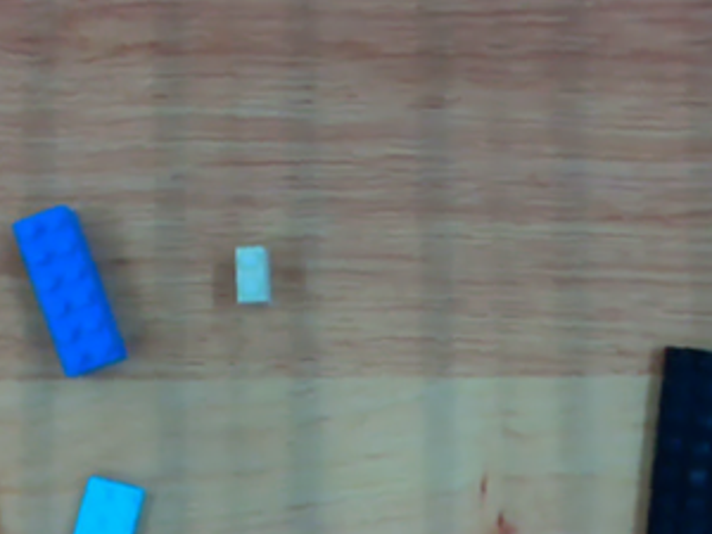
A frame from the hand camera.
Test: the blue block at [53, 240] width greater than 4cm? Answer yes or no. no
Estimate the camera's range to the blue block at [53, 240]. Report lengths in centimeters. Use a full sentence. The camera sees the blue block at [53, 240] at a depth of 31.4cm.
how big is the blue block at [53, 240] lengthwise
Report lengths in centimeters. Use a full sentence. Judging from the image, the blue block at [53, 240] is about 4.9cm long.
